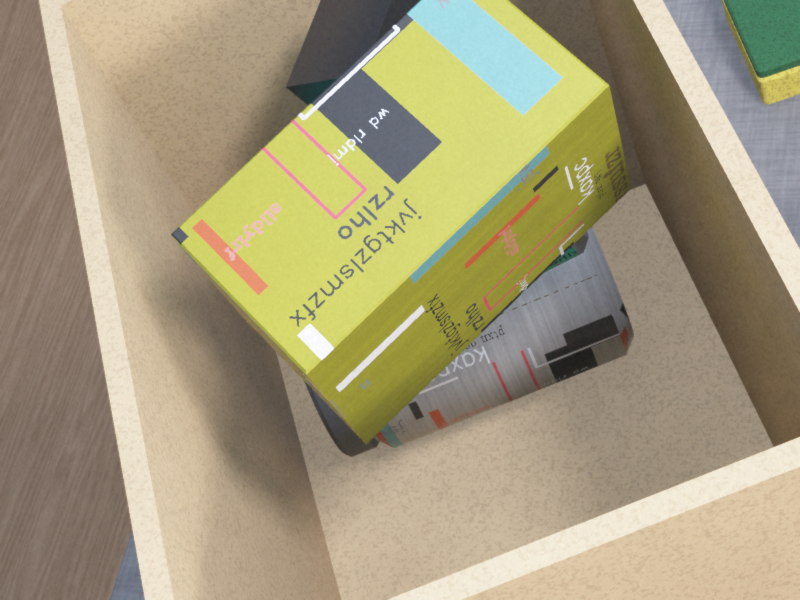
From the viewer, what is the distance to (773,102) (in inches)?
31.24

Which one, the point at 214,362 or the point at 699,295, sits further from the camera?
the point at 699,295

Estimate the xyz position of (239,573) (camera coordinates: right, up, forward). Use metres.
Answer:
(-0.051, -0.087, 0.555)

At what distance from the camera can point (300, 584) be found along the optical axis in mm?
642

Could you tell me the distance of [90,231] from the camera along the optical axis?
22.16 inches

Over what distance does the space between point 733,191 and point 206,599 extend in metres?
0.19

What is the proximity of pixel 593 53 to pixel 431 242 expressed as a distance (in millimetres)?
235

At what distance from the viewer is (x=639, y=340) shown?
0.74 m

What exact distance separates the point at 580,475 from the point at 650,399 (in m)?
0.04

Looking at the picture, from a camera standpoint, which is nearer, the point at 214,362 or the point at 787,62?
the point at 214,362

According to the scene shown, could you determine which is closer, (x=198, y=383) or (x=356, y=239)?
(x=356, y=239)

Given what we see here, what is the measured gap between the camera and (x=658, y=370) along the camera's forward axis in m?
0.73

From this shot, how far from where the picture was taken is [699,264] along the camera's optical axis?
0.69 metres

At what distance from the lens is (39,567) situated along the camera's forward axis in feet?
5.19

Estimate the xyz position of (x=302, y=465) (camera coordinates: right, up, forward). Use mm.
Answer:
(-42, -71, 745)

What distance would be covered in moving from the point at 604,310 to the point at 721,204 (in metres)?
0.15

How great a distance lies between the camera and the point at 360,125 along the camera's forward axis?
0.53 metres
